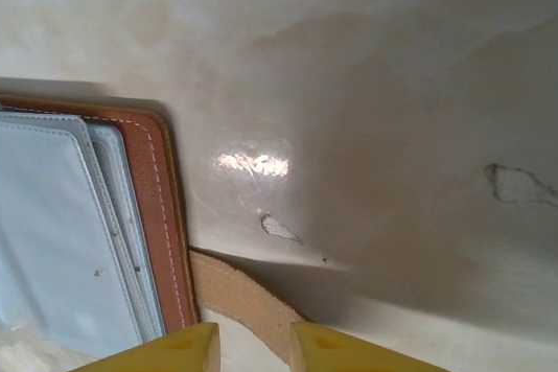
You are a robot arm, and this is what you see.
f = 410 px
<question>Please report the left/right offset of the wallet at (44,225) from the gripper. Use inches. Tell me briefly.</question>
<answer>Roughly 2.5 inches left.</answer>
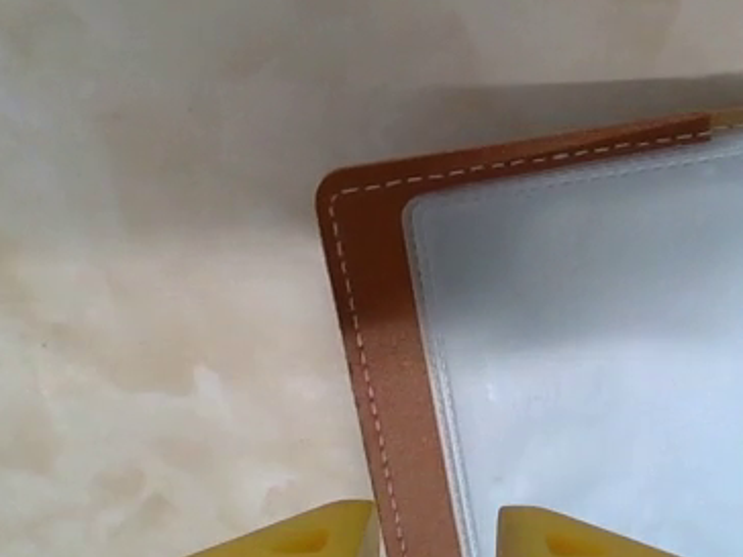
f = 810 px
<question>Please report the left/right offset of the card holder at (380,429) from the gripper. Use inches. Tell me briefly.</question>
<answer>Roughly 0.4 inches left.</answer>
